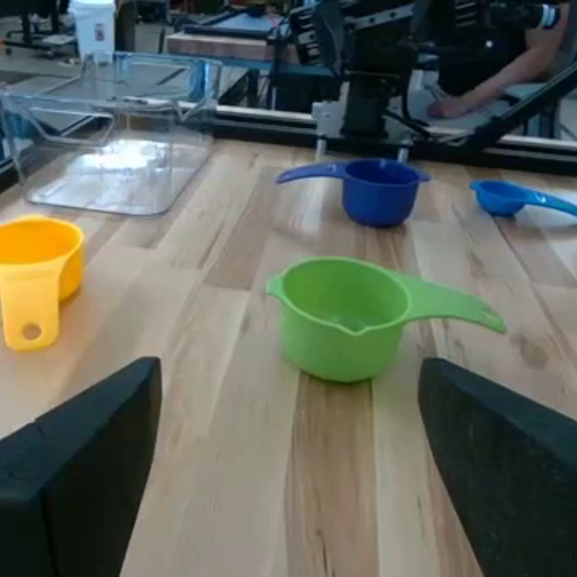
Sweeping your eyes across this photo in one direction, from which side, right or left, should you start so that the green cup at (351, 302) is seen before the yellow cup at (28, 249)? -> right
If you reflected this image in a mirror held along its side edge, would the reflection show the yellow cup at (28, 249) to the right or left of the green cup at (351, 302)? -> right
